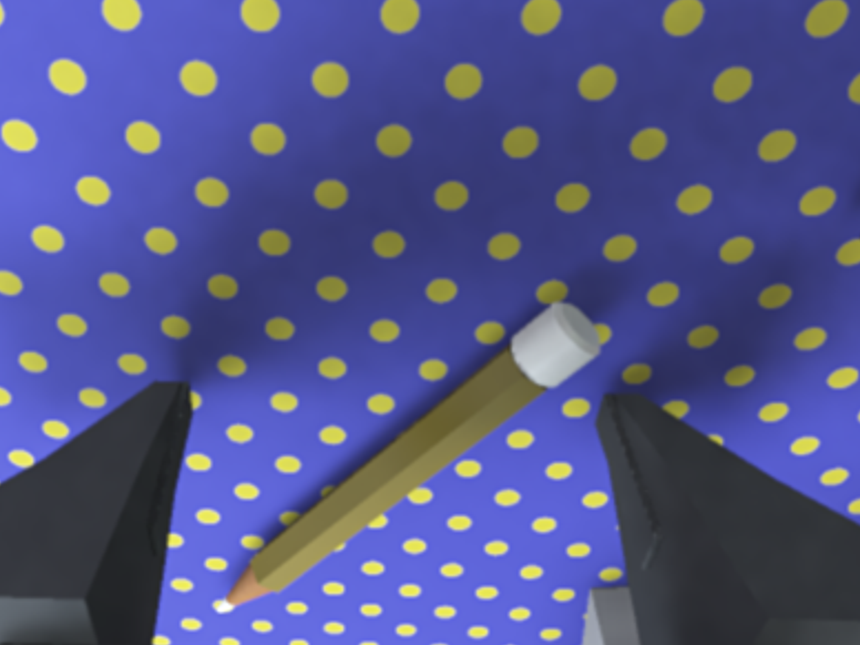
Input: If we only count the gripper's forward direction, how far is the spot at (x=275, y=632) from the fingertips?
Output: 0.6 centimetres
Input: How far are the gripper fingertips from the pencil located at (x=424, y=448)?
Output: 0.9 centimetres
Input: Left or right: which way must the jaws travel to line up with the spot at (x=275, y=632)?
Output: left
